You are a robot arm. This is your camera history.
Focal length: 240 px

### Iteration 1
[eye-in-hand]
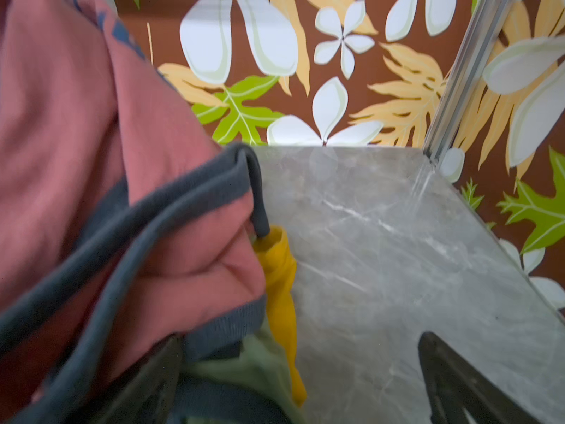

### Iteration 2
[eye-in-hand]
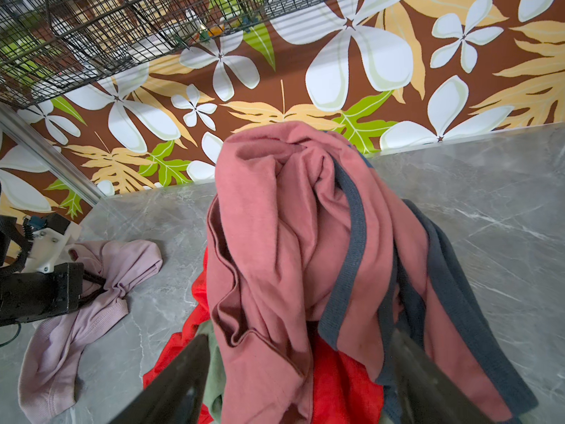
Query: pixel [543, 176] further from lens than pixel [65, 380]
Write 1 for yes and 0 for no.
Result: 0
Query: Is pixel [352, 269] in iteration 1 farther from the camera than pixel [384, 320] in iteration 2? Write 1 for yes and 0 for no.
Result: 1
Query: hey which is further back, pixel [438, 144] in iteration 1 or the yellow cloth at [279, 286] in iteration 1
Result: pixel [438, 144] in iteration 1
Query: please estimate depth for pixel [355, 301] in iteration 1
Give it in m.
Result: 0.224
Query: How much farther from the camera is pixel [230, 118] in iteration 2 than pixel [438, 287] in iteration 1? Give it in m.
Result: 0.299
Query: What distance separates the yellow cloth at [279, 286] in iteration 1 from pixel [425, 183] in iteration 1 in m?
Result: 0.300
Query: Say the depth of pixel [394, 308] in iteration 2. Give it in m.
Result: 0.188
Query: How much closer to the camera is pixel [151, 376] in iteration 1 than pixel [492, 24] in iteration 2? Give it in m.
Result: 0.253
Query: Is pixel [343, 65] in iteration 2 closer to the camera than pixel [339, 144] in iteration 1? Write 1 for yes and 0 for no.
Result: 1
